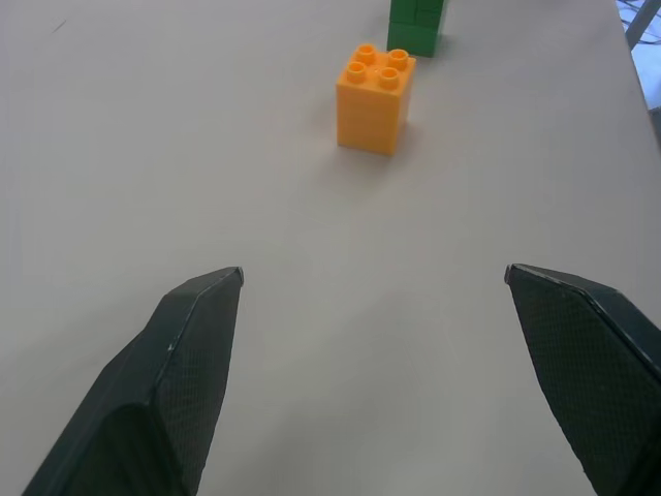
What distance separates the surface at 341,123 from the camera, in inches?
approx. 7.8in

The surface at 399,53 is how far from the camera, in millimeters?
approx. 194mm

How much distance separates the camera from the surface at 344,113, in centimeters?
approx. 19.5cm

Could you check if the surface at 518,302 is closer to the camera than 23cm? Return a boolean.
true

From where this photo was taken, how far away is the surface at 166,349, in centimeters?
approx. 6.2cm

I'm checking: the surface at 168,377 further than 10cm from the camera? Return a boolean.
false

